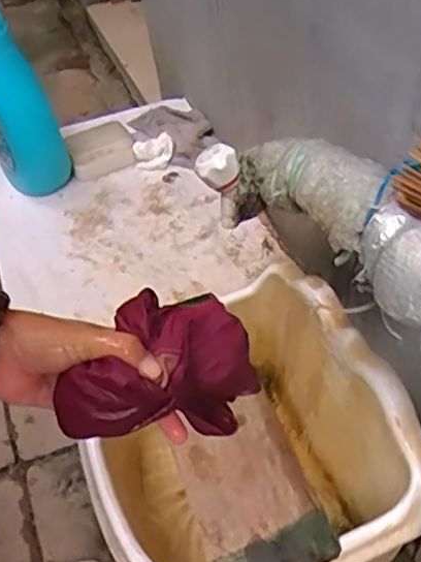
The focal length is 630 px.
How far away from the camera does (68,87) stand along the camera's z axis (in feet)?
7.49

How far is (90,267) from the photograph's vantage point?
1.06 metres

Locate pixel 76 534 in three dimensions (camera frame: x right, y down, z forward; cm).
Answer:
(-23.7, 45.0, 113.1)

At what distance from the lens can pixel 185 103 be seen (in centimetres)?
133.5

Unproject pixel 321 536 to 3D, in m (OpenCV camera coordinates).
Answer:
(0.116, 0.266, 0.652)

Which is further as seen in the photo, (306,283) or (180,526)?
(180,526)

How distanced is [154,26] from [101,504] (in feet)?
3.39

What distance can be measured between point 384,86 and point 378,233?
0.525 ft

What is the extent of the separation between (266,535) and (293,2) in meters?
0.57

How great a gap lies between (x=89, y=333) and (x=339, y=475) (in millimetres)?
554

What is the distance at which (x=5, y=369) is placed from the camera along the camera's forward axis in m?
0.43

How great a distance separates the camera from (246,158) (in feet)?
2.08

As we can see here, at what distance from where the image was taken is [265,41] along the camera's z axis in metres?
0.78

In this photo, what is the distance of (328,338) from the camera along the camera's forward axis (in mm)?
780

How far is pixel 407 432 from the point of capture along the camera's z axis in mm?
680

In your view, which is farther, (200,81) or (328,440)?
(200,81)

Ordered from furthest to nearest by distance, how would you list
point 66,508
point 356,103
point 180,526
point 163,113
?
1. point 163,113
2. point 66,508
3. point 180,526
4. point 356,103

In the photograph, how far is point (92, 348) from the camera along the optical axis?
1.382 ft

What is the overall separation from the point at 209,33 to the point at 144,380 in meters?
0.77

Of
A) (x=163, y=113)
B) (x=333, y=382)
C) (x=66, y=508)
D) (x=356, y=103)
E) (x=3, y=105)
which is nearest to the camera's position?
(x=356, y=103)

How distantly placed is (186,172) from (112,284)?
0.915 ft

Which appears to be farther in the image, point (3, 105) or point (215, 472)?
point (3, 105)

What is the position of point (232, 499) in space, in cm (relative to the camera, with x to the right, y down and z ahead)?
(2.5, 23.8, 68.7)
